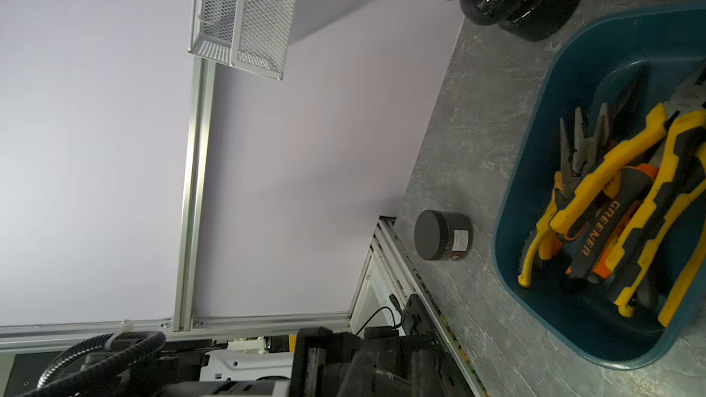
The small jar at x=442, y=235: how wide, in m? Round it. Around 0.08m across.
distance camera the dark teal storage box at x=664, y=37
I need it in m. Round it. Estimated at 0.25m.
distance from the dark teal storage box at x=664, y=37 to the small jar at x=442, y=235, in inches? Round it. Approximately 11in.
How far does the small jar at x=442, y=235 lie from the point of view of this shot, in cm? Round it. The camera is 43cm from the small jar at x=442, y=235.
